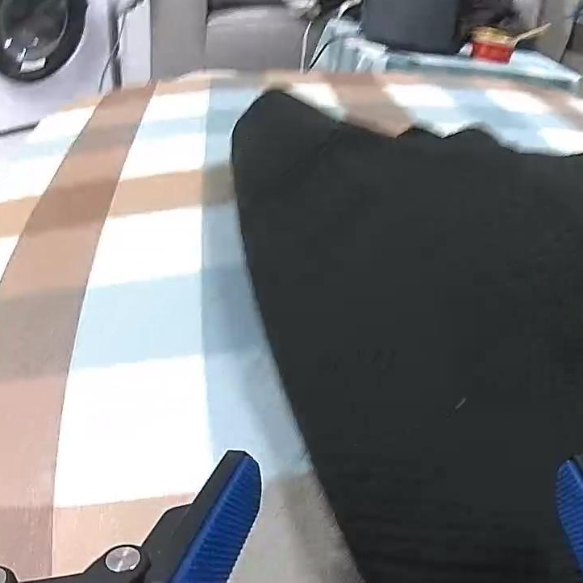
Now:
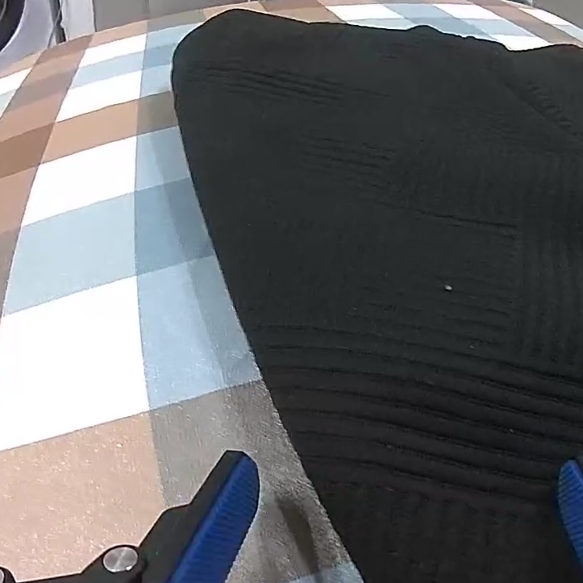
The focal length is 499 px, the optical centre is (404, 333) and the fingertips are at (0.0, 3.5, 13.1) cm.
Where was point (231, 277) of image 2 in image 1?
[283, 368]
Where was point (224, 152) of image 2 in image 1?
[278, 239]
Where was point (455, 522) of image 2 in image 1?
out of view
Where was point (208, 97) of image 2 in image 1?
[266, 180]
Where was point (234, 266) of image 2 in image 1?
[285, 356]
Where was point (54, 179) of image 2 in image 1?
[118, 239]
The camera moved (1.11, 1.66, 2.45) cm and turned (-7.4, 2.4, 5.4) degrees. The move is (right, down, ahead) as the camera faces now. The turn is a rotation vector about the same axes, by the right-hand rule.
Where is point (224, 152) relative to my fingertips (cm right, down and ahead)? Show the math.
Same point in image 1: (278, 239)
Lens distortion: too large to triangulate
Depth ≈ 21.0 cm
Right of the camera ≈ -8.4 cm
Down from the camera ≈ -8.4 cm
From the fingertips = (right, down, depth) - fingertips = (-8.4, -8.4, 21.0) - (0.0, 3.5, 13.1) = (-8.4, -11.9, 7.9) cm
Is that point where the fingertips would close? no
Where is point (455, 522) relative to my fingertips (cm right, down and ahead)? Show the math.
Same point in image 1: out of view, so can't triangulate
Depth ≈ 12.3 cm
Right of the camera ≈ 1.3 cm
Down from the camera ≈ 4.9 cm
From the fingertips = (right, down, depth) - fingertips = (1.3, 4.9, 12.3) - (0.0, 3.5, 13.1) = (1.3, 1.4, -0.8) cm
Is that point where the fingertips would close? maybe
